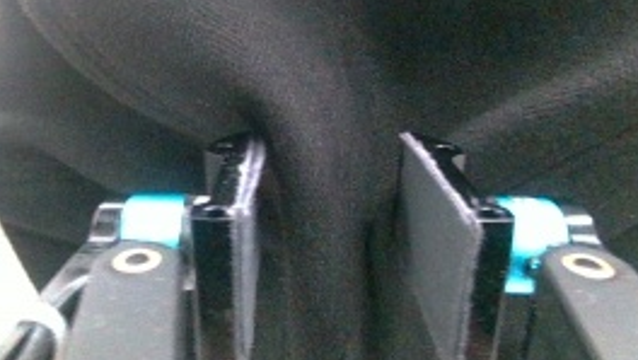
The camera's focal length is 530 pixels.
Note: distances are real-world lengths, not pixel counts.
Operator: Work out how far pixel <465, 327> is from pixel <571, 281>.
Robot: I'd say 1.9 centimeters.
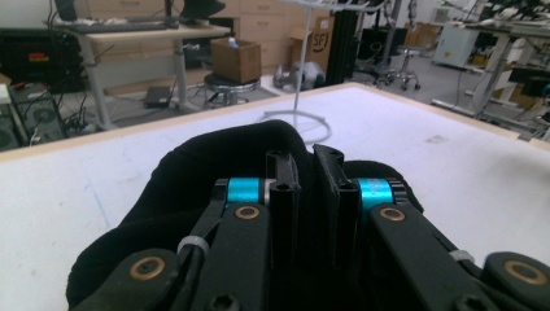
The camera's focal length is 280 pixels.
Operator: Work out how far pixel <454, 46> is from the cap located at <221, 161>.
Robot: I'd say 529.9 centimeters.
